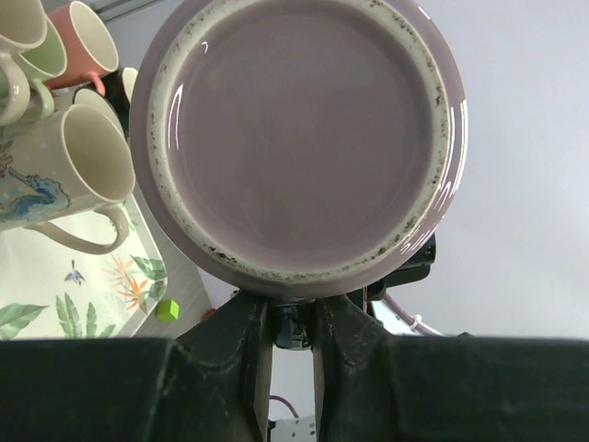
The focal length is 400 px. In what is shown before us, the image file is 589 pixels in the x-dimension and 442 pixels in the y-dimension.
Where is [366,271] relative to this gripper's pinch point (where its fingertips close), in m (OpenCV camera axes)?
(0.019, -0.007, -0.055)

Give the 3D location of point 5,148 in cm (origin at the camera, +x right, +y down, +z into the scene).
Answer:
(-24.3, -6.1, 33.2)

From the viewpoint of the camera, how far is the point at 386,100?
9.0 cm

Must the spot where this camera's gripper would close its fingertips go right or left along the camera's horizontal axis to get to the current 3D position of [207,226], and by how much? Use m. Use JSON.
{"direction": "left", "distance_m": 0.019}

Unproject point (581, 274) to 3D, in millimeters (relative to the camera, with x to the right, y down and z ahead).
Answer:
(570, 107, 778)

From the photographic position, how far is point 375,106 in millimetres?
90

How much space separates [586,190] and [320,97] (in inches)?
33.41

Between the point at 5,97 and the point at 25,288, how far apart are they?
0.193 metres

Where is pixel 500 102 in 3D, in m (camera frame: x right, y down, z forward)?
(0.374, -0.215, 0.717)

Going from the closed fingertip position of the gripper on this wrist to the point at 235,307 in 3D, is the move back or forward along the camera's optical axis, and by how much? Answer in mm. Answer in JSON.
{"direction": "back", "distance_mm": 50}

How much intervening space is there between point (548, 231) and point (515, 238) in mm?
61

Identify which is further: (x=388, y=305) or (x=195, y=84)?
(x=388, y=305)

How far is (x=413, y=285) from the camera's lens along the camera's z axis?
814mm

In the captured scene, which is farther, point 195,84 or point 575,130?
point 575,130

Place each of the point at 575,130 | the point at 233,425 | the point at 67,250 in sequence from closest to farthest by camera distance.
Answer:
the point at 233,425, the point at 67,250, the point at 575,130

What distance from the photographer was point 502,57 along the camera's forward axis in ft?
2.292

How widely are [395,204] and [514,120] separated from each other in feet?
2.486

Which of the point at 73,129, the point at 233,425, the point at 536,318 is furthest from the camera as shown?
the point at 536,318

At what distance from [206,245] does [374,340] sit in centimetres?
4.3

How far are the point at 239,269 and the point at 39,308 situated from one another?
16.32 inches

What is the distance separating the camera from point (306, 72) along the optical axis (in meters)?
0.090

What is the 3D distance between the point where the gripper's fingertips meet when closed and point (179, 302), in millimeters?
603

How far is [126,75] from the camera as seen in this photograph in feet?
1.641

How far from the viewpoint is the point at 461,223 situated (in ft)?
2.545

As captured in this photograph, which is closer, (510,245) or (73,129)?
(73,129)

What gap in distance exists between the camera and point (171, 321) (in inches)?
26.02

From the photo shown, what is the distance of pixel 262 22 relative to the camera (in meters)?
0.090
